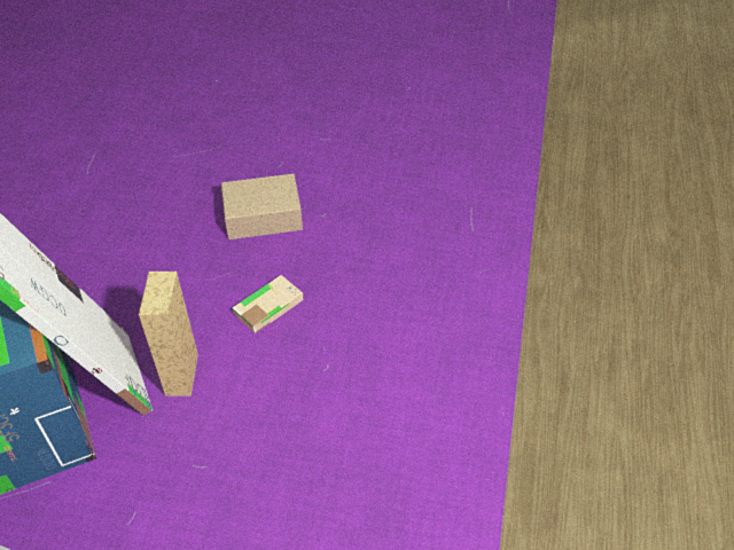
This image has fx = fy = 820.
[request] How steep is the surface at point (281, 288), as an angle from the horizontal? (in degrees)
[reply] 0
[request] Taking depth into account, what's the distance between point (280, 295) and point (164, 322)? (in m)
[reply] 0.139
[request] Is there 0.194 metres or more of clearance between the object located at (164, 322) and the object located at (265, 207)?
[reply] no
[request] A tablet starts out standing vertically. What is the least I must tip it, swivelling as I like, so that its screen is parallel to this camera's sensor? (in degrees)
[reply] 48
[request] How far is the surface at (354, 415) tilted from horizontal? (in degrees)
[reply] 0
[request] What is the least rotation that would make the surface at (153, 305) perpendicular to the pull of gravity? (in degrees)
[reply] 0
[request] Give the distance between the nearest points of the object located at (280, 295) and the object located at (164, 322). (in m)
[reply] 0.045
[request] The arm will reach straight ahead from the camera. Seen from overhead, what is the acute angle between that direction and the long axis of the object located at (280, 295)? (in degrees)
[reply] 46
